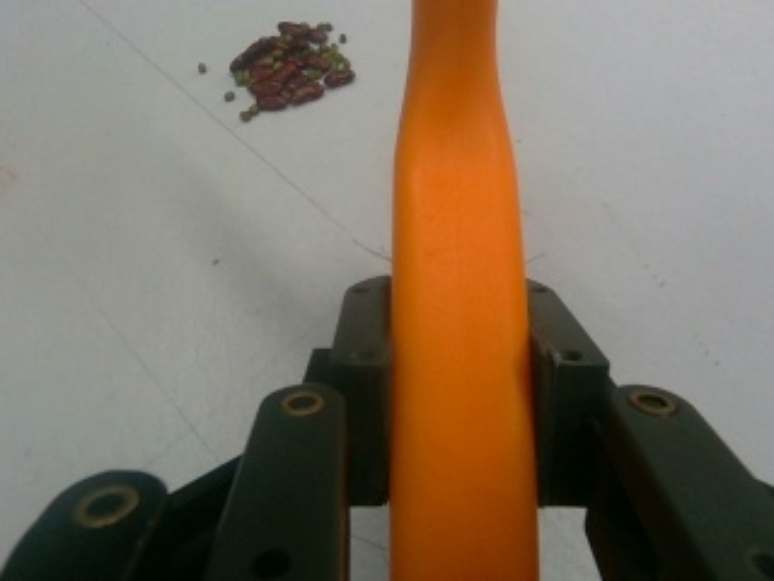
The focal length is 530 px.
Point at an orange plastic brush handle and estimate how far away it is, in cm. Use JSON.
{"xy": [465, 514], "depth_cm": 7.5}
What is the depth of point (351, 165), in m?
0.24
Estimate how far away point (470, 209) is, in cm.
9.2
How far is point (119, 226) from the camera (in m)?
0.22
